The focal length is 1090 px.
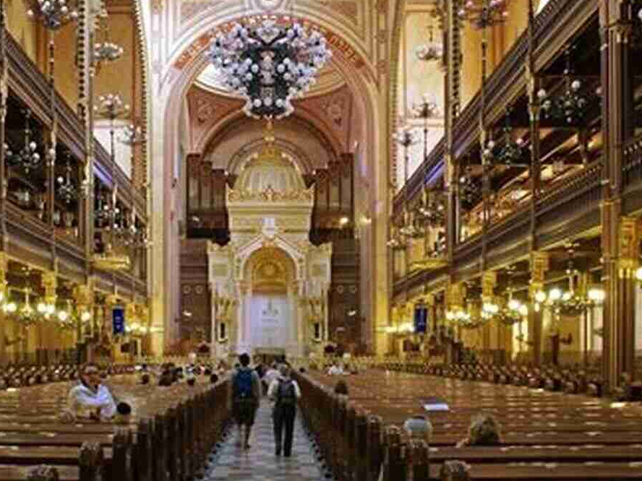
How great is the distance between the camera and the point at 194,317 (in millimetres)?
53873

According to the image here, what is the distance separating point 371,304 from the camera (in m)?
50.2

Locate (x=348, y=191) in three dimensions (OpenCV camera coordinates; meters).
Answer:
(1.51, -2.72, 60.84)

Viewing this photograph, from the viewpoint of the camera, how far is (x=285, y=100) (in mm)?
31300

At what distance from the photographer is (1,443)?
7384mm

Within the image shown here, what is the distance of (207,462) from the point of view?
634 inches

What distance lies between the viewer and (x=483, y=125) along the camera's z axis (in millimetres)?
28650

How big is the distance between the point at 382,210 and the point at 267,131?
1517cm

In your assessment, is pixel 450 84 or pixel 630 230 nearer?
pixel 630 230

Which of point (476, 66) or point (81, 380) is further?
point (476, 66)

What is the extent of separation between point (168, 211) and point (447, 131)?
19.4 metres

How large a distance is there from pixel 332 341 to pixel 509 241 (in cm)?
2871

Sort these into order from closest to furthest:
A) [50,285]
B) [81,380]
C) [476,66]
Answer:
[81,380]
[50,285]
[476,66]

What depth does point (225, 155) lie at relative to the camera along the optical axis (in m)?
63.5

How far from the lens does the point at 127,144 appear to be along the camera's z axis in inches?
1733

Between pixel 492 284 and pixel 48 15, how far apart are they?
13.6 m

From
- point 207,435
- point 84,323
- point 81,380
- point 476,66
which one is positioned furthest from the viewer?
point 476,66

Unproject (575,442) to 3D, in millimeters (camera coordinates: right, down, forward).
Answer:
(1748, 1388, 7558)

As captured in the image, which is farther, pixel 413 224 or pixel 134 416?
pixel 413 224

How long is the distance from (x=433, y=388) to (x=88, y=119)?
18876mm

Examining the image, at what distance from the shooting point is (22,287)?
107 ft

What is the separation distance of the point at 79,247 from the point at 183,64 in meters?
17.5

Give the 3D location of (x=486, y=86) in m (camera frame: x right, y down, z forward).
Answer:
(4.29, -4.00, 28.42)
